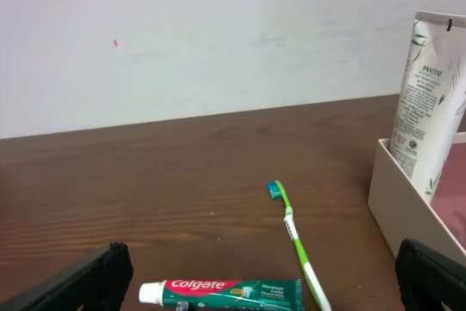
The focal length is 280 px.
1. If this photo were printed on thin paper and held up to a light, would the toothpaste at pixel (251, 295) look to the right or left of the white tube at pixel (453, 38) when seen from the back?
(A) right (B) left
A
2. Would the claim 'the toothpaste at pixel (251, 295) sits to the left of the white tube at pixel (453, 38) from the camera's view' be accurate?
(A) yes (B) no
A
3. Which of the green toothbrush at pixel (276, 189) or the white tube at pixel (453, 38) sits with a smaller gap to the image's lower border?
(A) the white tube (B) the green toothbrush
B
4. In top-left-origin pixel coordinates, is the y of the white tube at pixel (453, 38) minus the y of the green toothbrush at pixel (276, 189) negative or positive?
(A) positive (B) negative
B
